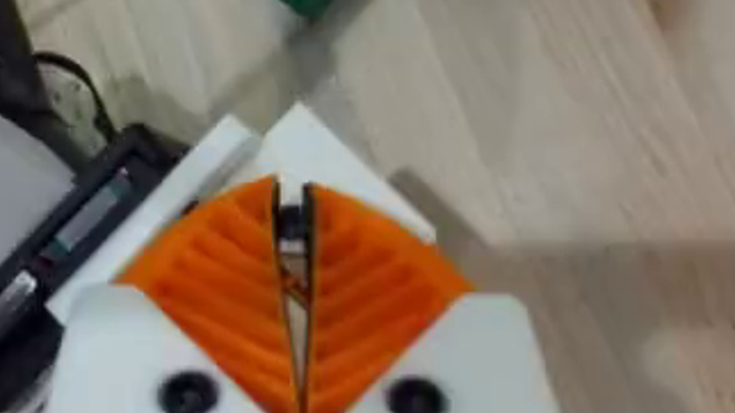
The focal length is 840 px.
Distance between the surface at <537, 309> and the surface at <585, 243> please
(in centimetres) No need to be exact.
4
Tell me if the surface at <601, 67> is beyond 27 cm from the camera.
yes
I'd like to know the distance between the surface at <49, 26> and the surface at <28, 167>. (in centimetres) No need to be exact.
26
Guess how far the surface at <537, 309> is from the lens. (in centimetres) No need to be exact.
38
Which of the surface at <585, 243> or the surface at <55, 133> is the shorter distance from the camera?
surface at <55, 133>
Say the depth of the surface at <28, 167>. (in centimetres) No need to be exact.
21
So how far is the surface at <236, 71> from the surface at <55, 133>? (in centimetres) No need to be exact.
17
